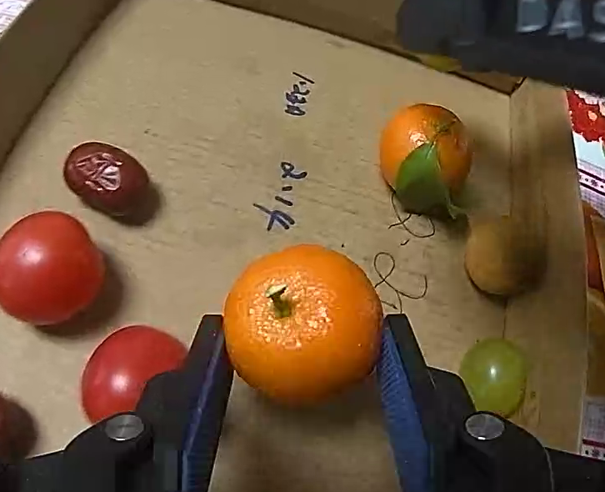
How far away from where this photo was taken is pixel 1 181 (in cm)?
16.3

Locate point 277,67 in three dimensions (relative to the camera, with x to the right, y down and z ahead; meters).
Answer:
(-0.011, -0.073, 0.202)

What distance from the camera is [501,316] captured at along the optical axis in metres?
0.172

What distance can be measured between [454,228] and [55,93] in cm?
16.4

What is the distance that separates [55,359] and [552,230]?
0.551 feet

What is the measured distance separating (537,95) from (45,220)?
192mm

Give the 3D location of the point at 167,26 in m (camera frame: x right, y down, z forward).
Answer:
(-0.060, -0.095, 0.205)

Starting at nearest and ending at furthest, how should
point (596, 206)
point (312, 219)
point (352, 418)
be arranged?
point (352, 418), point (312, 219), point (596, 206)

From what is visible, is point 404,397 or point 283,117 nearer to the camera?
point 404,397

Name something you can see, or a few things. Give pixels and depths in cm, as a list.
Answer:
- orange tangerine (301, 323): 10.5 cm
- cardboard tray (12, 82): 15.9 cm
- green grape (492, 374): 14.5 cm
- leafed tangerine (424, 150): 16.1 cm
- brown longan (495, 244): 16.3 cm

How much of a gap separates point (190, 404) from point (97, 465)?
23 mm

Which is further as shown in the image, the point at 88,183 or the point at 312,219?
the point at 312,219

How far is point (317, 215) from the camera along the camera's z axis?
176mm

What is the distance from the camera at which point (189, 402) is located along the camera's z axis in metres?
0.090

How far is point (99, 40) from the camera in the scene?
197 mm

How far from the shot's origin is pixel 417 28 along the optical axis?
5.18 inches

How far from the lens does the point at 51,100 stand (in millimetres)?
180

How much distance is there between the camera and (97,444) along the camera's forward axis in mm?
75
